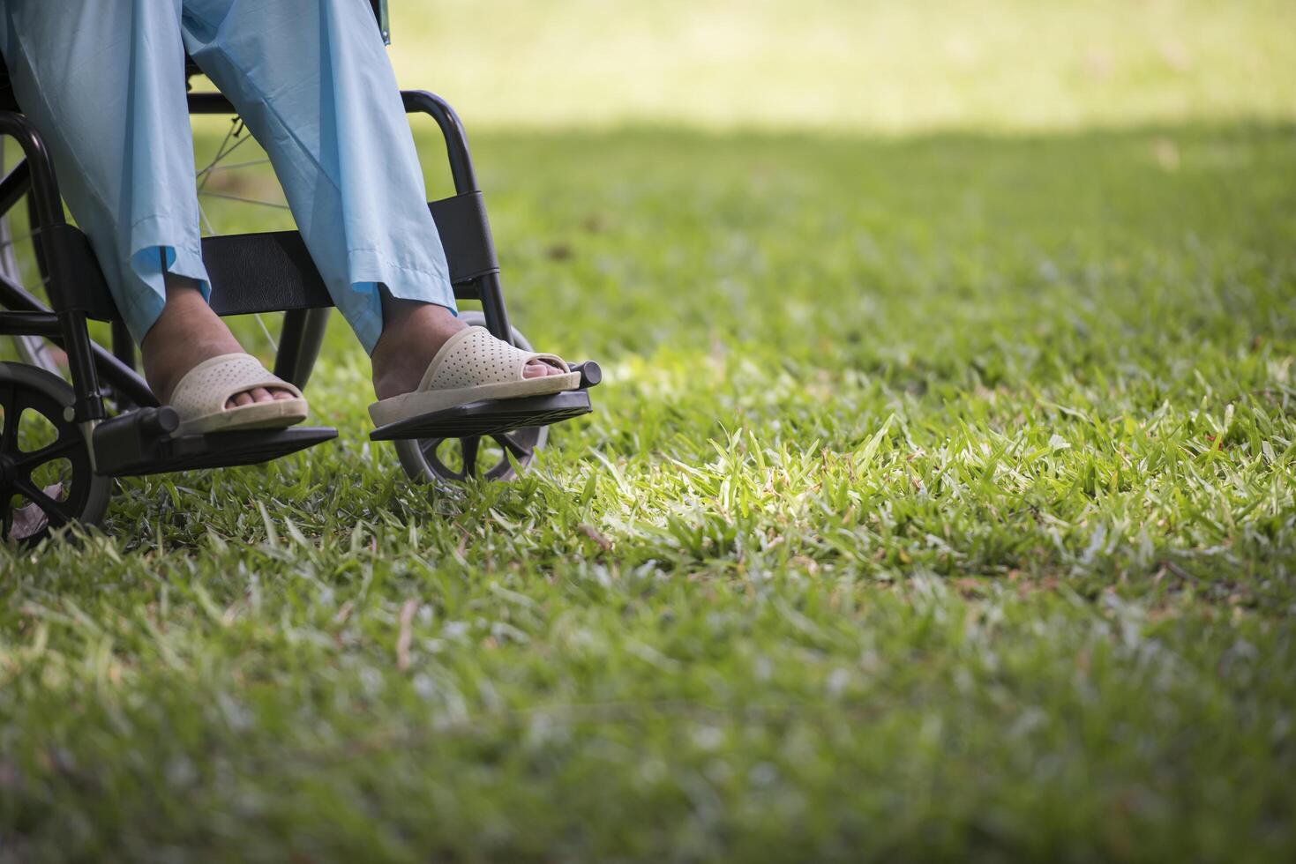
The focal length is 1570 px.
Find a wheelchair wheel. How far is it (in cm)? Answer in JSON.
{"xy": [475, 447], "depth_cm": 167.0}
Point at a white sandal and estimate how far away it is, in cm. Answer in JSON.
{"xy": [473, 378], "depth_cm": 143.2}
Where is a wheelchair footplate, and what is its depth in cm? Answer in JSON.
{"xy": [191, 452], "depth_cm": 134.1}
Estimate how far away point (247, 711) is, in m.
1.168
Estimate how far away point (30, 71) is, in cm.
143.1
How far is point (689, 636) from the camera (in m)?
1.247
